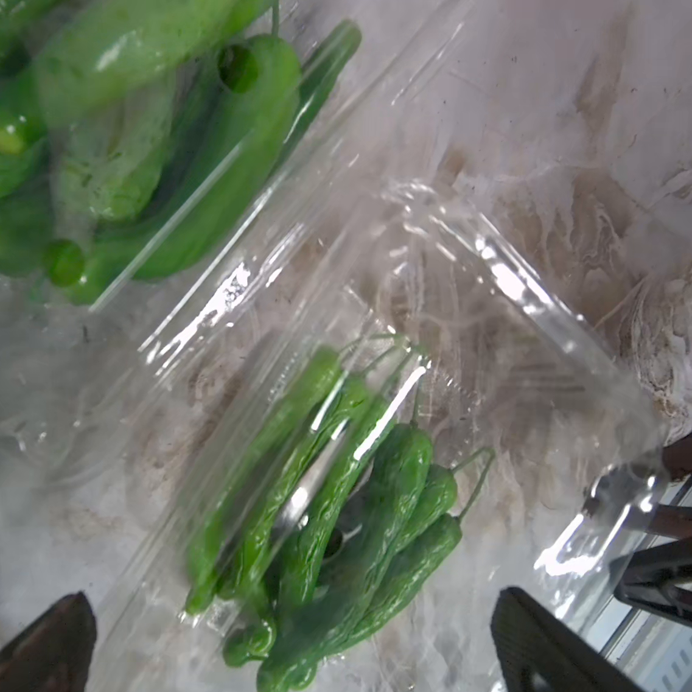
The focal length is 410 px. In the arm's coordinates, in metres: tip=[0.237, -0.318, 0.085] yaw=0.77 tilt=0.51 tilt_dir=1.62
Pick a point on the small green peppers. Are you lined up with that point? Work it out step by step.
Small green peppers: pixel (325, 506)
Spot straight below the gripper: (238, 505)
Gap right in the picture ≈ 0.030 m
Gap up in the picture ≈ 0.000 m
Picture right, in the arm's axes = (cos(yaw), sin(yaw)) = (cos(0.77), sin(0.77)) = (0.718, 0.696)
Picture up, in the arm's axes = (-sin(yaw), cos(yaw)) = (-0.696, 0.718)
Move = gap right × picture right + gap up × picture up = 0.030 × (0.718, 0.696) + 0.000 × (-0.696, 0.718) = (0.022, 0.021) m
New position = tip + move = (0.237, -0.318) + (0.022, 0.021) = (0.259, -0.297) m
Distance to move = √(0.022² + 0.021²) = 0.030 m
Lined up (within 0.02 m)? 0.030 ≥ 0.02, so no
